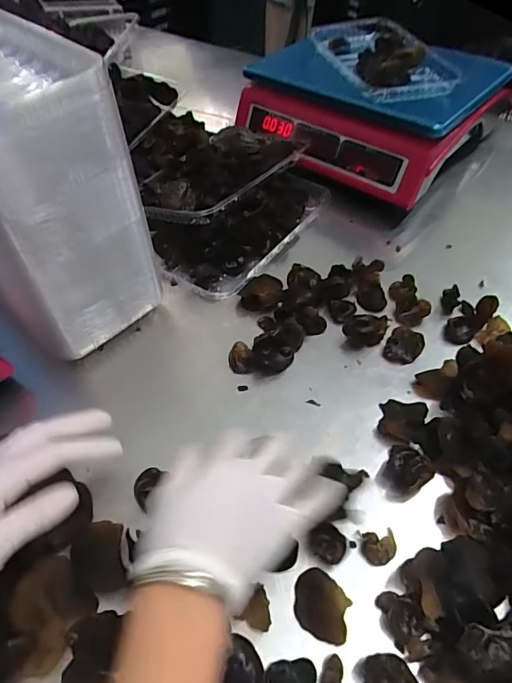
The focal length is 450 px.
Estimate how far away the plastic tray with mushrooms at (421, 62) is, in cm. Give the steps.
Endpoints: (309, 33), (461, 79)
Actual size ≈ 21.4 cm
Apparent size = √((461 − 309)² + (79 − 33)²) = 159 px
Depth = focal length × actual size / apparent size = 450 × 21.4 / 159 = 60.6 cm
